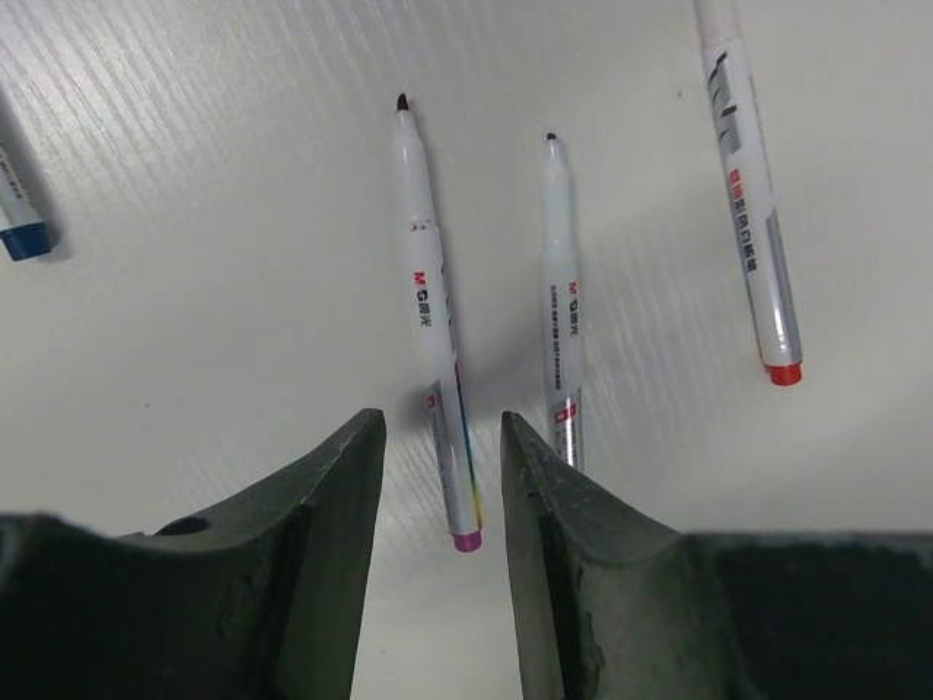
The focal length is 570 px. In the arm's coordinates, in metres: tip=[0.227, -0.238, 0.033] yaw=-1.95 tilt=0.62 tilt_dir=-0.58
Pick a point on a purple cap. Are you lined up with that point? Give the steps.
Purple cap: pixel (468, 543)
Where the gripper would land, going straight down: (460, 399)
Gap right in the picture ≈ 0.002 m
Gap up in the picture ≈ -0.049 m
Picture right, in the arm's axes = (cos(yaw), sin(yaw)) = (cos(-1.95), sin(-1.95)) = (-0.370, -0.929)
Picture up, in the arm's axes = (-sin(yaw), cos(yaw)) = (0.929, -0.370)
Move = gap right * picture right + gap up * picture up = 0.002 * (-0.370, -0.929) + (-0.049) * (0.929, -0.370) = (-0.046, 0.016) m
Target = tip + move = (0.227, -0.238) + (-0.046, 0.016) = (0.181, -0.222) m
Distance to move = sqrt((-0.046)^2 + 0.016^2) = 0.049 m
Lined up (within 0.02 m)? 0.049 >= 0.02, so no
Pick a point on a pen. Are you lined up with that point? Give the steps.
Pen: pixel (416, 204)
Where the gripper would land, going straight down: (460, 399)
Gap right in the picture ≈ -0.011 m
Gap up in the picture ≈ 0.056 m
Picture right, in the arm's axes = (cos(yaw), sin(yaw)) = (cos(-1.95), sin(-1.95)) = (-0.370, -0.929)
Picture up, in the arm's axes = (-sin(yaw), cos(yaw)) = (0.929, -0.370)
Move = gap right * picture right + gap up * picture up = -0.011 * (-0.370, -0.929) + 0.056 * (0.929, -0.370) = (0.056, -0.011) m
Target = tip + move = (0.227, -0.238) + (0.056, -0.011) = (0.283, -0.249) m
Distance to move = sqrt(0.056^2 + (-0.011)^2) = 0.057 m
Lined up (within 0.02 m)? 0.057 >= 0.02, so no
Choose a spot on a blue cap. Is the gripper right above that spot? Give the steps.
Blue cap: pixel (26, 241)
Where the gripper would land, going straight down: (460, 399)
Gap right in the picture ≈ -0.109 m
Gap up in the picture ≈ 0.048 m
Picture right, in the arm's axes = (cos(yaw), sin(yaw)) = (cos(-1.95), sin(-1.95)) = (-0.370, -0.929)
Picture up, in the arm's axes = (-sin(yaw), cos(yaw)) = (0.929, -0.370)
Move = gap right * picture right + gap up * picture up = -0.109 * (-0.370, -0.929) + 0.048 * (0.929, -0.370) = (0.085, 0.084) m
Target = tip + move = (0.227, -0.238) + (0.085, 0.084) = (0.312, -0.154) m
Distance to move = sqrt(0.085^2 + 0.084^2) = 0.120 m
Lined up (within 0.02 m)? 0.120 >= 0.02, so no
